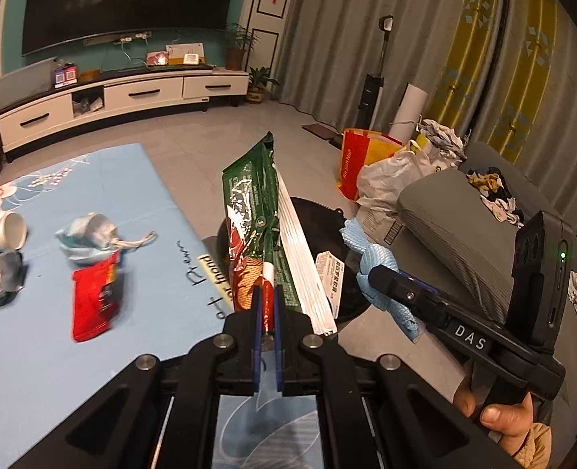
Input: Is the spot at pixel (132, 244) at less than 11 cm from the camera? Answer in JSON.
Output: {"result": false}
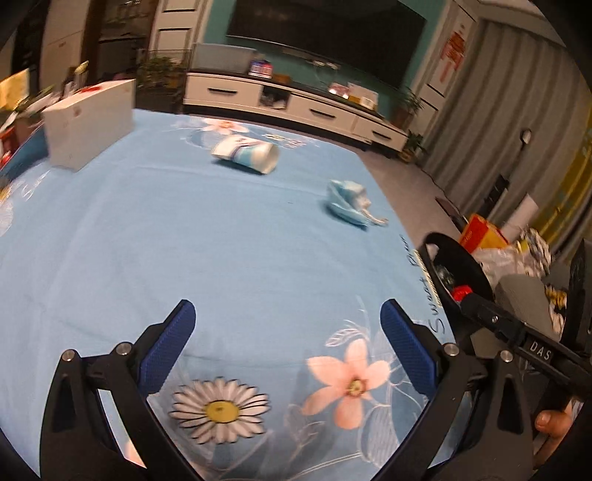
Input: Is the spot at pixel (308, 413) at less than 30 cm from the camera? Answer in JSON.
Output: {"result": true}
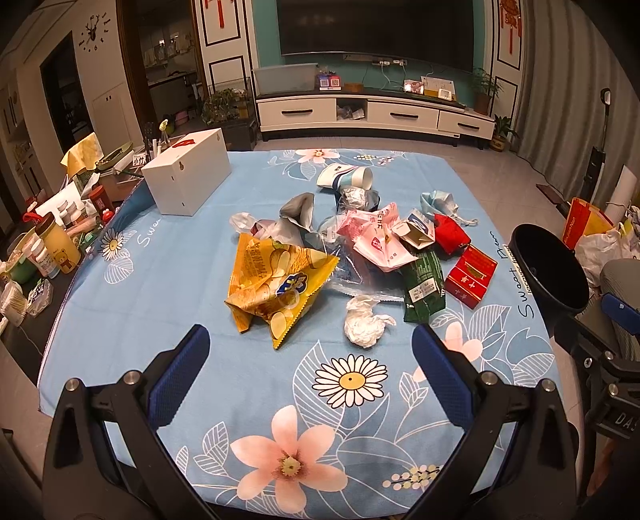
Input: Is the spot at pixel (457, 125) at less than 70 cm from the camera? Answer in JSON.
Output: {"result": false}
